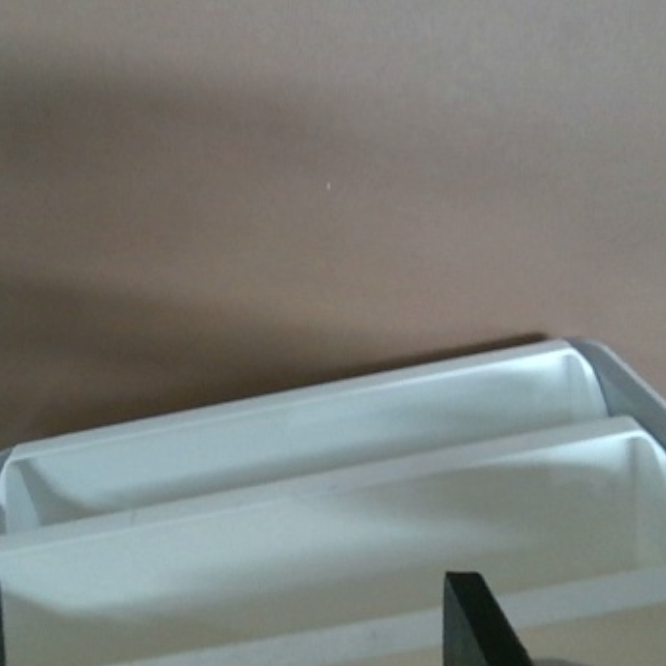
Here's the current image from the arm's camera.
### Forward gap along the gripper's axis between gripper tips and the stacked white drawer fronts at (329, 553)?
A: 0.050 metres
B: 0.102 metres
C: 0.025 metres
D: 0.012 metres
B

### Relative to the hand, does the stacked white drawer fronts at (329, 553) fall on the left or right?
A: right
B: left
A

